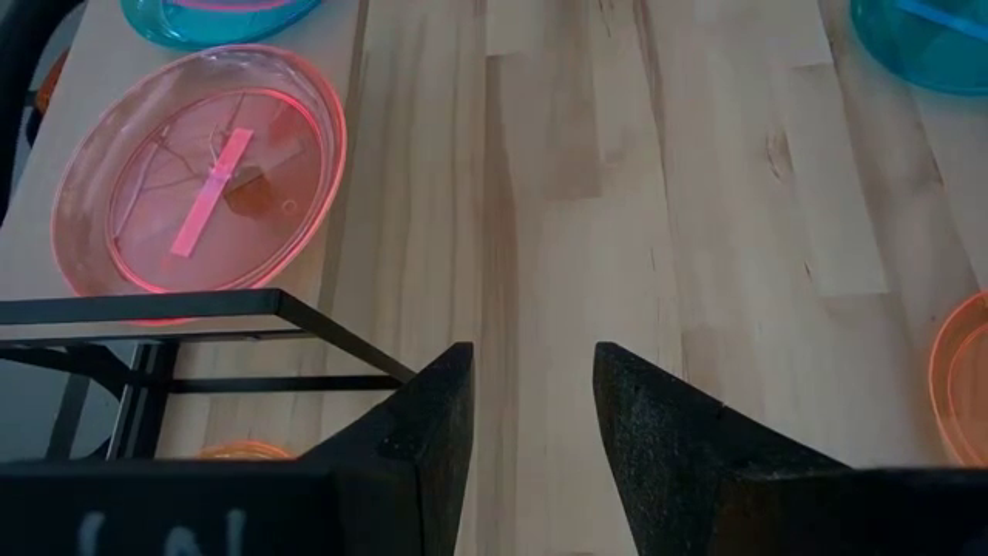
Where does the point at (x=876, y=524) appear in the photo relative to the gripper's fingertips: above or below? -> below
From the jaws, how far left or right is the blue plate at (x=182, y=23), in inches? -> left by 7.7 in
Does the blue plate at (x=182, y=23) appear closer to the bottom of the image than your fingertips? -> no
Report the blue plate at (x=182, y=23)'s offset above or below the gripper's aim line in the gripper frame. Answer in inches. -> up by 3.9 in
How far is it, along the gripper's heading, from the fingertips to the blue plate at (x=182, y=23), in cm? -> ~22.7 cm
